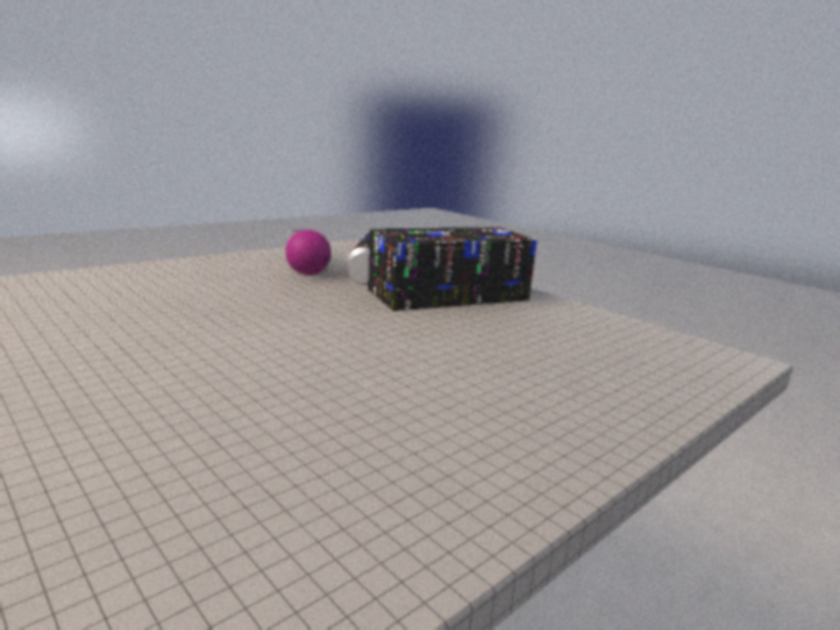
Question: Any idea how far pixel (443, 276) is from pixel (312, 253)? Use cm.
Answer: 20.2 cm

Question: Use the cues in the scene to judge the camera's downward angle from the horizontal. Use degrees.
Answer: 18°

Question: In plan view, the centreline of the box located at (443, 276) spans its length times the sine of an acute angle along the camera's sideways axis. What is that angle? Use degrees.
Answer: 65°

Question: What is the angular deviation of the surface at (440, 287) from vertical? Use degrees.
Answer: 0°

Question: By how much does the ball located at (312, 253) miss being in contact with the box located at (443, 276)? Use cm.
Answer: 7.8 cm

